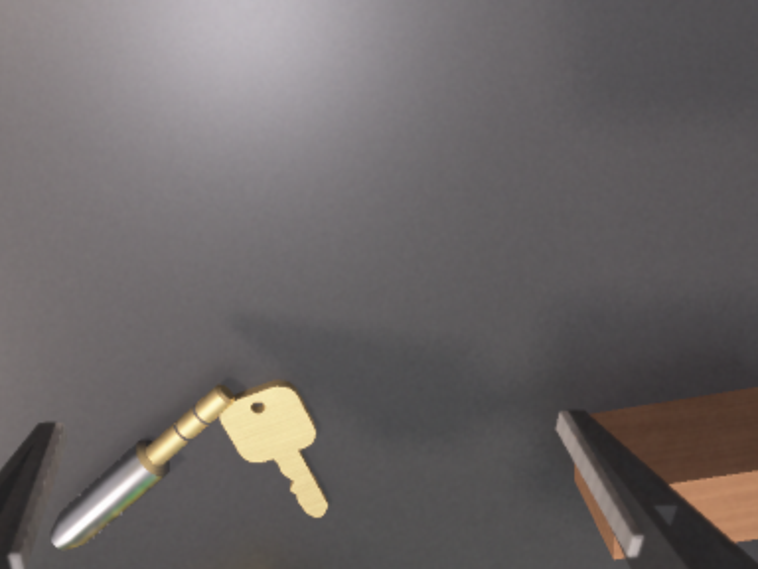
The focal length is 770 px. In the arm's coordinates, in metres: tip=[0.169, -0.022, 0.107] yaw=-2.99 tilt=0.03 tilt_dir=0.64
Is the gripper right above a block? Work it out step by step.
Block: at (737, 461)
Where the gripper would land: (303, 271)
Error right in the image ≈ 0.105 m
Error up in the image ≈ -0.039 m
Image right, in the arm's axes = (cos(yaw), sin(yaw)) = (cos(-2.99), sin(-2.99)) = (-0.989, -0.151)
Image up, in the arm's axes = (-sin(yaw), cos(yaw)) = (0.151, -0.989)
Move = error right * image right + error up * image up = 0.105 * (-0.989, -0.151) + (-0.039) * (0.151, -0.989) = (-0.110, 0.023) m
Target = tip + move = (0.169, -0.022) + (-0.110, 0.023) = (0.059, 0.001) m
Length of the move = sqrt((-0.110)^2 + 0.023^2) = 0.112 m
Lined up (within 0.02 m)? 0.112 >= 0.02, so no
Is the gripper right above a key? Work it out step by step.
Key: at (277, 435)
Where the gripper would land: (303, 271)
Error right in the image ≈ -0.006 m
Error up in the image ≈ -0.048 m
Image right, in the arm's axes = (cos(yaw), sin(yaw)) = (cos(-2.99), sin(-2.99)) = (-0.989, -0.151)
Image up, in the arm's axes = (-sin(yaw), cos(yaw)) = (0.151, -0.989)
Move = error right * image right + error up * image up = -0.006 * (-0.989, -0.151) + (-0.048) * (0.151, -0.989) = (-0.001, 0.048) m
Target = tip + move = (0.169, -0.022) + (-0.001, 0.048) = (0.168, 0.026) m
Length of the move = sqrt((-0.001)^2 + 0.048^2) = 0.048 m
Lined up (within 0.02 m)? 0.048 >= 0.02, so no
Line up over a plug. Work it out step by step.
Plug: at (133, 475)
Where the gripper would land: (303, 271)
Error right in the image ≈ -0.045 m
Error up in the image ≈ -0.054 m
Image right, in the arm's axes = (cos(yaw), sin(yaw)) = (cos(-2.99), sin(-2.99)) = (-0.989, -0.151)
Image up, in the arm's axes = (-sin(yaw), cos(yaw)) = (0.151, -0.989)
Move = error right * image right + error up * image up = -0.045 * (-0.989, -0.151) + (-0.054) * (0.151, -0.989) = (0.036, 0.060) m
Target = tip + move = (0.169, -0.022) + (0.036, 0.060) = (0.205, 0.038) m
Length of the move = sqrt(0.036^2 + 0.060^2) = 0.070 m
Lined up to begin with (within 0.02 m)? 0.070 >= 0.02, so no
